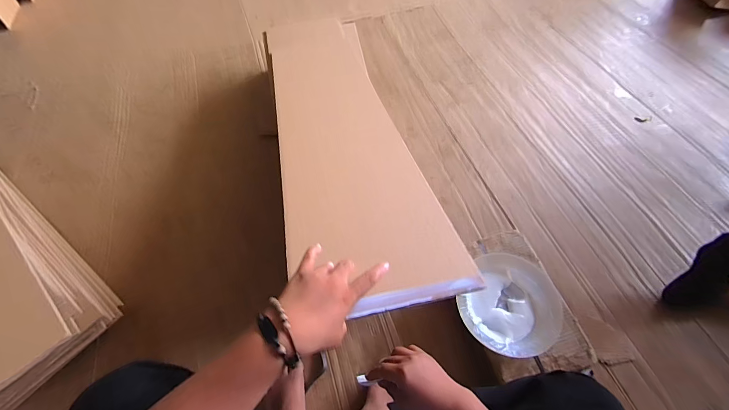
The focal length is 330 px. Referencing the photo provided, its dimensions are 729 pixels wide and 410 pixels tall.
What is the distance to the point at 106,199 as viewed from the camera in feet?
3.278

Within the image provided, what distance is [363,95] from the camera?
84.3 centimetres

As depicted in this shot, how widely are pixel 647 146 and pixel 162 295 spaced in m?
1.467

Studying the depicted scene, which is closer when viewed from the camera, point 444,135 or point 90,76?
point 444,135

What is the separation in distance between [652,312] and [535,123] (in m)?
0.632

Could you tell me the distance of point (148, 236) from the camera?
901mm

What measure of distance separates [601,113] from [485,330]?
0.907 metres

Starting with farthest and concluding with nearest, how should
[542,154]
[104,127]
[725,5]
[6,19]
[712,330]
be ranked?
1. [6,19]
2. [725,5]
3. [104,127]
4. [542,154]
5. [712,330]

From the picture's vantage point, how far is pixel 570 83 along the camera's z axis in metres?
1.205

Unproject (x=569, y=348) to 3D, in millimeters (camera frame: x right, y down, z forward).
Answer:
(416, 291, 672)

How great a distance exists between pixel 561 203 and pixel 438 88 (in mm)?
592

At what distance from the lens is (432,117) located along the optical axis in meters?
1.152

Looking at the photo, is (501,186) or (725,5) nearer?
(501,186)

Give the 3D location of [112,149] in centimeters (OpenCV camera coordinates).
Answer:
(-84.6, -18.5, 111.5)

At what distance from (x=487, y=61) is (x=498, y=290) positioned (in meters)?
0.950

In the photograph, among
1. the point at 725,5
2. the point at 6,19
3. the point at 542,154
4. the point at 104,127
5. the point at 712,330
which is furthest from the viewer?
the point at 6,19

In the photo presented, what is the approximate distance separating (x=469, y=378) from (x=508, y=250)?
11.71 inches

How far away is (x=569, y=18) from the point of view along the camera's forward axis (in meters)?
1.387

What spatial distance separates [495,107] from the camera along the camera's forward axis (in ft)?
3.790

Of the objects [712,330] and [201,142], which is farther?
[201,142]

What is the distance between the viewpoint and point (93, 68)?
1.313 meters

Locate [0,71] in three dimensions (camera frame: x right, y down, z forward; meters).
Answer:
(-1.406, -0.515, 1.280)

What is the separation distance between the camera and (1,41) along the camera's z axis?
4.713 feet
